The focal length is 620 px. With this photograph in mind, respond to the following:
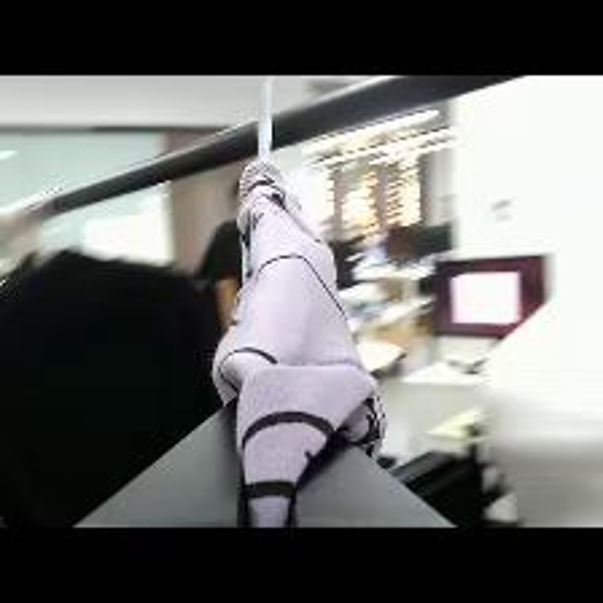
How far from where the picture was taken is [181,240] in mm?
4901

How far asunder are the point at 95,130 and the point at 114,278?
15.770 ft

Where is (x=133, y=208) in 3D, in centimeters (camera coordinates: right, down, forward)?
(-100.7, -99.0, 484.6)

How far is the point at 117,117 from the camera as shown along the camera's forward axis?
5.122 meters

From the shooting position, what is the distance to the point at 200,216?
4919 mm

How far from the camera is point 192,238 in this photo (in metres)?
4.905

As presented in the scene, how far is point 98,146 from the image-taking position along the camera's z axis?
5.083m

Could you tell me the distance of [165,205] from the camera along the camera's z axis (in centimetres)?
488.5

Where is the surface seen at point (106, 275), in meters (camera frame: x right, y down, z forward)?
(-0.180, -0.068, 0.715)

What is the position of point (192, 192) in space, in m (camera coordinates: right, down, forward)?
(-0.551, -1.135, 4.924)

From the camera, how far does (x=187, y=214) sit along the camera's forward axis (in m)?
4.916

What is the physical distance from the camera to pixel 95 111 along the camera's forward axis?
5.079m

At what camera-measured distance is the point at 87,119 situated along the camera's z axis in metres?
5.071
